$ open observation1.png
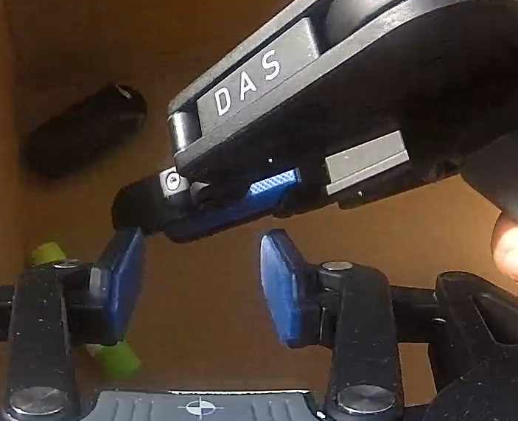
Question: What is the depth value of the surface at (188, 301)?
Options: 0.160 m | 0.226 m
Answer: 0.226 m

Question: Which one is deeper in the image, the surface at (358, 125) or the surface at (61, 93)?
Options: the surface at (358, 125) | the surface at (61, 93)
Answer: the surface at (61, 93)

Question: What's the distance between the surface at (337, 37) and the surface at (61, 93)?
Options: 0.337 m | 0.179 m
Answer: 0.179 m

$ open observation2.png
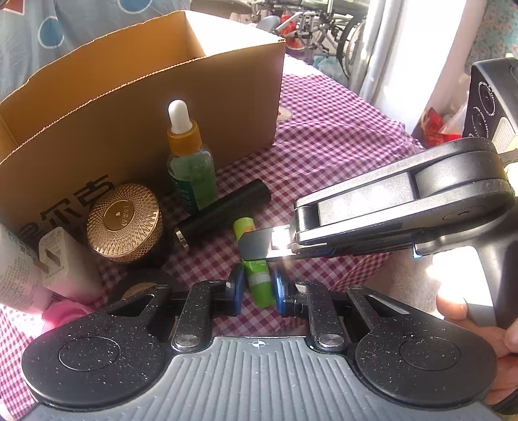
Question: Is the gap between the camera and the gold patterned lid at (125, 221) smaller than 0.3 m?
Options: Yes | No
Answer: Yes

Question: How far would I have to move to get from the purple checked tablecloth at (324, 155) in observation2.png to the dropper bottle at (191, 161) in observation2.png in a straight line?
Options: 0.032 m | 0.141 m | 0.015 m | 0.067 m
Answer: 0.141 m

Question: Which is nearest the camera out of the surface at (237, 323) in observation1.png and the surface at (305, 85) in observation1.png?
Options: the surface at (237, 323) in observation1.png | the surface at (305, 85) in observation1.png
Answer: the surface at (305, 85) in observation1.png

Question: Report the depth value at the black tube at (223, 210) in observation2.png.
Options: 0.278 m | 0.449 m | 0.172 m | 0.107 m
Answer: 0.172 m

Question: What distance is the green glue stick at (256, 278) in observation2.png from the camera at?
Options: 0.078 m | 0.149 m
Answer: 0.149 m

